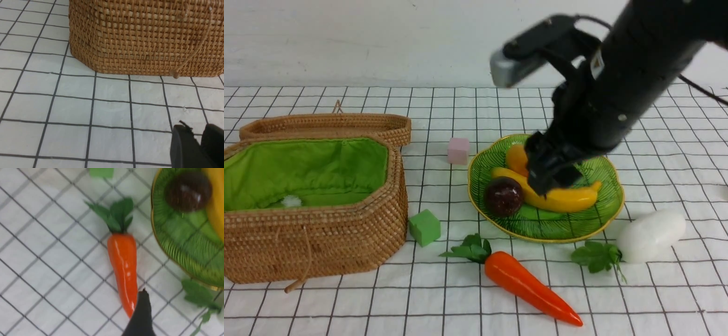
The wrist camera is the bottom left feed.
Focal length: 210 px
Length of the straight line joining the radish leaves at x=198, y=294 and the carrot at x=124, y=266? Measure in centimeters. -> Looks like 12.6 centimeters.
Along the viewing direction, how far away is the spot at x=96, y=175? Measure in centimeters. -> The camera is 33.3 centimeters from the spot at x=96, y=175.
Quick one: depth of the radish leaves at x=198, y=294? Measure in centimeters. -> Maybe 31.9 centimeters.
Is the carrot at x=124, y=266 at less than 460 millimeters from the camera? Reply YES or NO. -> YES.
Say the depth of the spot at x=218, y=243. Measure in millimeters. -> It's about 333 millimeters away.
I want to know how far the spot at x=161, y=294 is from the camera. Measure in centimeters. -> Its depth is about 32.9 centimeters.
